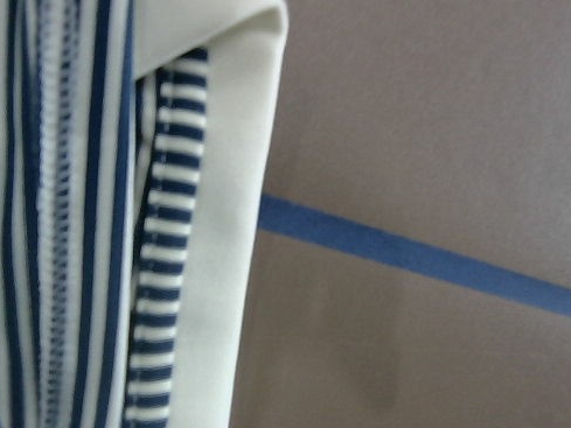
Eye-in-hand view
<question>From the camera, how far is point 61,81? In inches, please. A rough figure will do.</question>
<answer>roughly 5 inches</answer>
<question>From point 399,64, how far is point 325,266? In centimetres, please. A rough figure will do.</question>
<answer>roughly 7 centimetres</answer>
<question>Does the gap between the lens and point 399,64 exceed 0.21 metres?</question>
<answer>no</answer>
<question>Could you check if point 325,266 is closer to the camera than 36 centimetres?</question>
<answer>yes</answer>
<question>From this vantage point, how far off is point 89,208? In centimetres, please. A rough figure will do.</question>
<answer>roughly 12 centimetres</answer>
